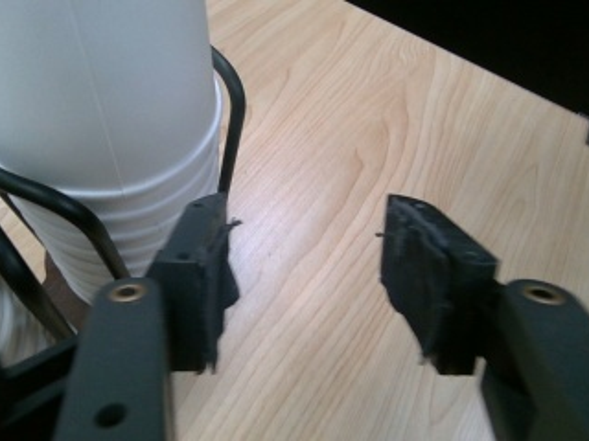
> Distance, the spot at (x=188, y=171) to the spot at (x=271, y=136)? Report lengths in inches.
about 7.5 inches
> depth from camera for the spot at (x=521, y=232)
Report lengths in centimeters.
about 31.8 centimeters
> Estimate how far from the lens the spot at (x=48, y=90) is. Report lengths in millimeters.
about 96 millimeters
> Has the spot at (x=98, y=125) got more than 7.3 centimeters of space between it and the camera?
yes
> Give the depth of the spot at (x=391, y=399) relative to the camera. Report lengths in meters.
about 0.230 meters
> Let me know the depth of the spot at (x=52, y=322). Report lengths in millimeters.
about 123 millimeters
